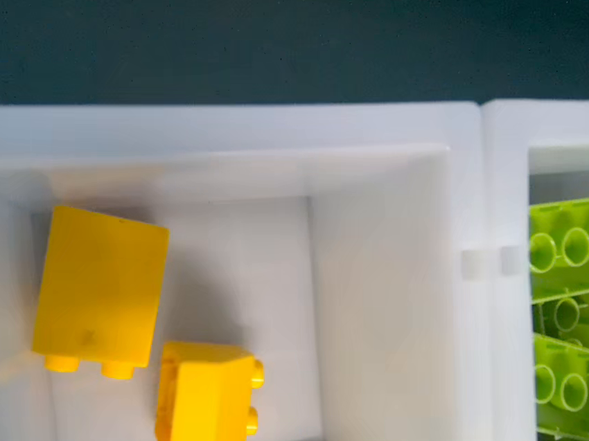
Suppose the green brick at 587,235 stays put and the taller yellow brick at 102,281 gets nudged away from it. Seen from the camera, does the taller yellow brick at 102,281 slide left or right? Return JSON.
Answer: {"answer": "left"}
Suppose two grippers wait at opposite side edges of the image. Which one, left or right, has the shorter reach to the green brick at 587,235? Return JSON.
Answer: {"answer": "right"}
